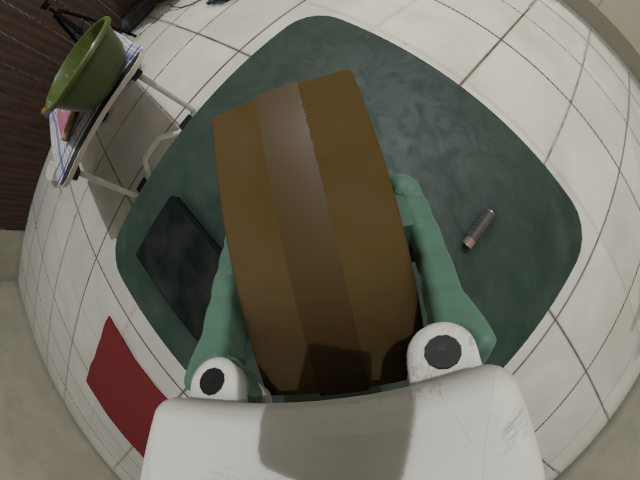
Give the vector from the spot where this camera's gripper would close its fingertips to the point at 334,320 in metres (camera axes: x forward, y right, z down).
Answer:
(-0.049, 0.004, 0.040)

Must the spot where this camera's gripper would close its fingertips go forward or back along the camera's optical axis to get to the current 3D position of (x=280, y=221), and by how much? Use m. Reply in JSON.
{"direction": "back", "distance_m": 0.044}

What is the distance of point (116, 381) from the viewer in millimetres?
654

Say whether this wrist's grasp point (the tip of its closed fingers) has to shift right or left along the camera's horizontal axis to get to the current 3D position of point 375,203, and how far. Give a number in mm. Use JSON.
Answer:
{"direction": "right", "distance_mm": 18}

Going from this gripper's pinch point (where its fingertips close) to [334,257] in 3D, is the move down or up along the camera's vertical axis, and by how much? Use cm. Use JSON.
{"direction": "down", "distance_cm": 1.7}

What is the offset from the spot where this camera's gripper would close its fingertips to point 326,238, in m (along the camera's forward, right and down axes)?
(-0.047, 0.001, 0.011)

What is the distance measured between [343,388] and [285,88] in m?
0.126

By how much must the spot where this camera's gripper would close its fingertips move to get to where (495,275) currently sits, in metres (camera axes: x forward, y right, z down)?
(0.062, 0.168, 0.045)

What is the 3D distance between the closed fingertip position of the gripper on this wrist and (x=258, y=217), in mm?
48

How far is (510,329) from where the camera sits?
0.191 meters

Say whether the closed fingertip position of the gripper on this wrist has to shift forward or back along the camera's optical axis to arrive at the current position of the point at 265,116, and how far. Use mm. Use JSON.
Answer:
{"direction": "back", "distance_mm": 41}

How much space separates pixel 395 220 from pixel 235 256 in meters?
0.062

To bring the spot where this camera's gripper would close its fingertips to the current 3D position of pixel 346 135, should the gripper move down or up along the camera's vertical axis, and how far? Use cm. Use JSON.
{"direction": "up", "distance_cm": 2.8}

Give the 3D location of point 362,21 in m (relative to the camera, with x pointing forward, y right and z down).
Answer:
(0.536, 0.127, -0.654)

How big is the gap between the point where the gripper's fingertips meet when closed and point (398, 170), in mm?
122

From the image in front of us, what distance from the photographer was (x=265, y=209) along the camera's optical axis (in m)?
0.093

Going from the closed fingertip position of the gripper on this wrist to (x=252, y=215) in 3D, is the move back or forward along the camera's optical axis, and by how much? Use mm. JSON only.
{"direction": "back", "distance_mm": 41}

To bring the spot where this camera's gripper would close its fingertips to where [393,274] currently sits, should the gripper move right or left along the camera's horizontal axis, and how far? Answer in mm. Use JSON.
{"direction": "right", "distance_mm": 24}

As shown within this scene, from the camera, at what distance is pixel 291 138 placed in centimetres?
9.2

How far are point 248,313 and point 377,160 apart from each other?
0.077m
